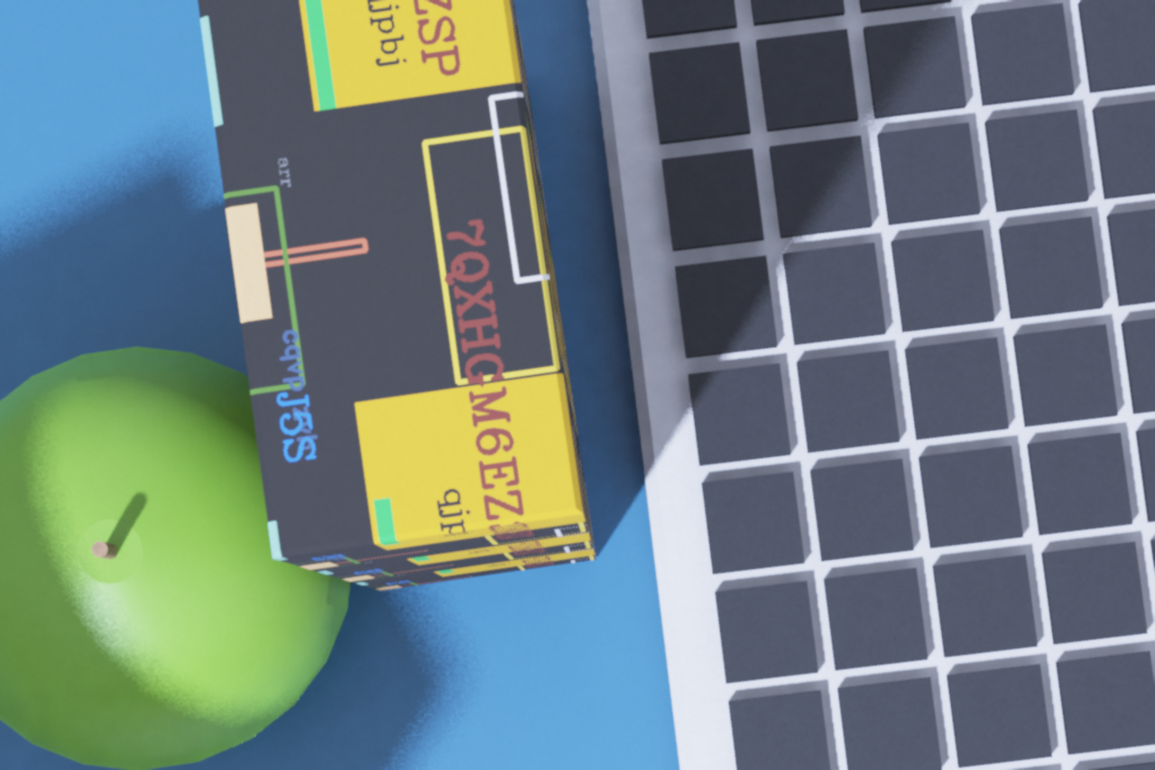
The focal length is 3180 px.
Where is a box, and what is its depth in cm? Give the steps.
Pixel: (395, 288)
Edge pixels: (238, 302), (552, 259)
Size in the image = √((552 − 238)² + (302 − 259)²) = 317 px
Real size ≈ 3.9 cm
Distance from the camera = focal length × real size ÷ size in the image = 3180 × 3.9 ÷ 317 = 39.1 cm
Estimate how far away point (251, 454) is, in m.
0.513
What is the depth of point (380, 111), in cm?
39.6
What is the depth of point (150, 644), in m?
0.504
